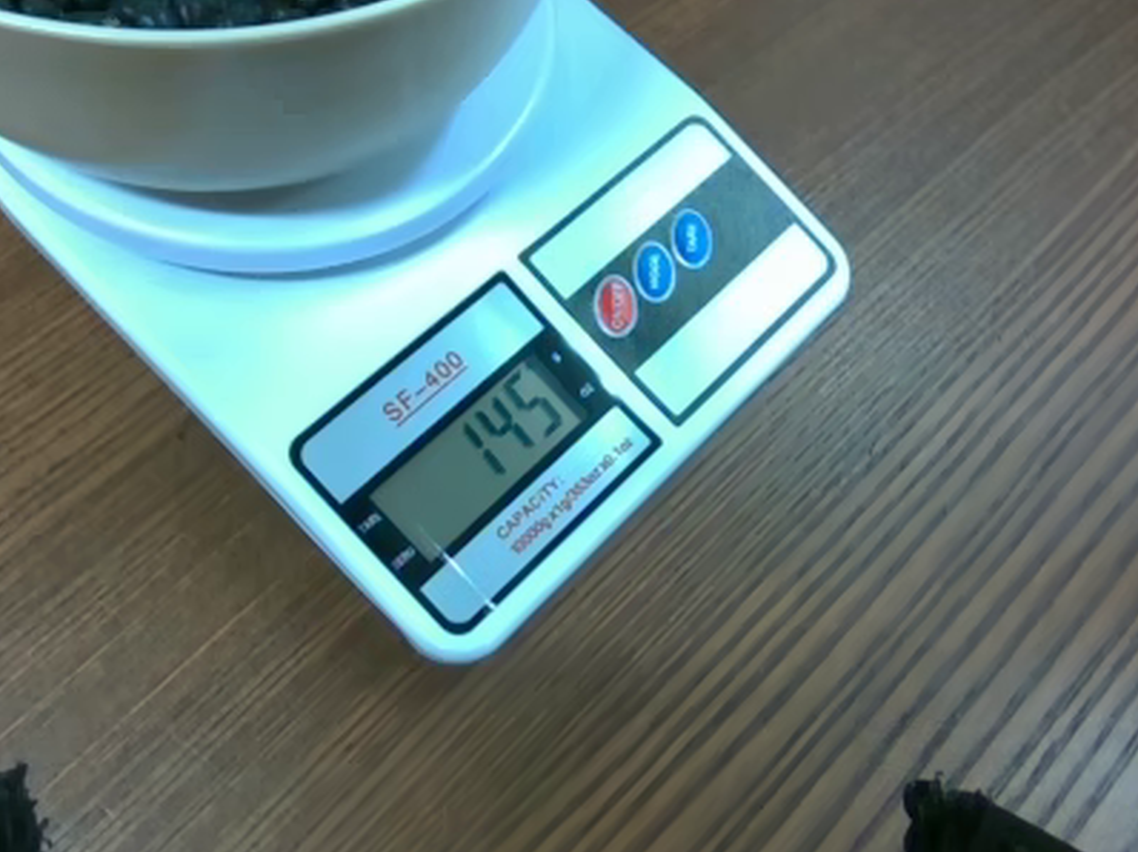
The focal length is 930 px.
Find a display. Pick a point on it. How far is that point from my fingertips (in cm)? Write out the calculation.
Where the fingertips would meet: at (484, 831), depth ~ 9.5 cm
Display: at (524, 415), depth ~ 21.3 cm
Forward = object depth - fingertip depth = 21.3 - 9.5 = 11.8 cm
Right of the fingertips ~ 0.8 cm
Down from the fingertips ~ -5.4 cm
Total distance = sqrt(forward**2 + right**2 + down**2) = sqrt(11.8**2 + 0.8**2 + (-5.4)**2) = 13.0 cm
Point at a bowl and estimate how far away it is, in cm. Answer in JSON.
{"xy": [181, 110], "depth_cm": 14.5}
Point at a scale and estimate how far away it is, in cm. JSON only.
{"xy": [461, 330], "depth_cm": 21.4}
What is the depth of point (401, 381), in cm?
20.8
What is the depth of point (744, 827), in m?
0.211
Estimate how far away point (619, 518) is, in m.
0.212
